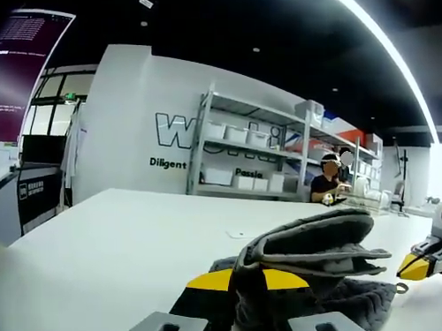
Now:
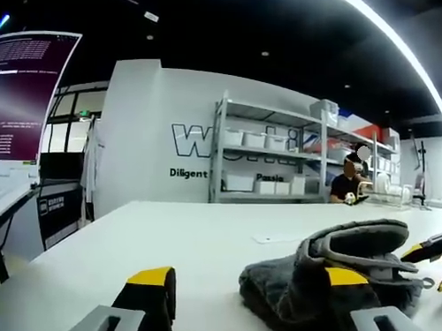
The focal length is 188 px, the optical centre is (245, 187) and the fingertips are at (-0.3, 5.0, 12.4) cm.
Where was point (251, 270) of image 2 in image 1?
[218, 265]
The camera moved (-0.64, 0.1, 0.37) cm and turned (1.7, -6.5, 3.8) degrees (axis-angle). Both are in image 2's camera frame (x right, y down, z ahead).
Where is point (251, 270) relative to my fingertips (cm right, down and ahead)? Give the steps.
Same point in image 1: (218, 265)
Lens distortion: small
Corrected for the turn = (218, 265) rotated by (-1.7, 6.5, -3.8) degrees = (245, 272)
Shift in x = 245 − 251 = -6 px, too small to triangulate
Depth ≈ 20.1 cm
Right of the camera ≈ 0.7 cm
Down from the camera ≈ 9.6 cm
From the fingertips = (right, down, depth) − fingertips = (0.7, 9.6, 20.1) − (-0.3, 5.0, 12.4) = (1.0, 4.6, 7.7) cm
Between the fingers? no
